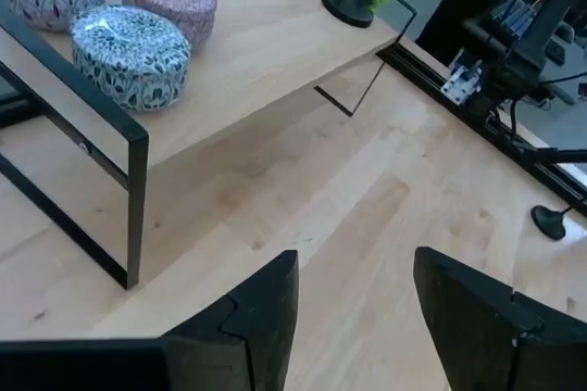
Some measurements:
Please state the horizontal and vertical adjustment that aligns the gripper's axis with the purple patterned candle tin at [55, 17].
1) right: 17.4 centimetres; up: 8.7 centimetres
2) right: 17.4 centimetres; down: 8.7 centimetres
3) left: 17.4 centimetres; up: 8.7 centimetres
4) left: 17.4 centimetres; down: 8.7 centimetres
3)
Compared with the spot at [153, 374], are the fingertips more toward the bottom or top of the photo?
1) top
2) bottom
1)
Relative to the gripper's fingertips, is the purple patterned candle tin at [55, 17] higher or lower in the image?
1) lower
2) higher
2)
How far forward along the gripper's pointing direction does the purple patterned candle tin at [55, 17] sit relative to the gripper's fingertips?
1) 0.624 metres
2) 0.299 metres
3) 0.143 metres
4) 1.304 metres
3)
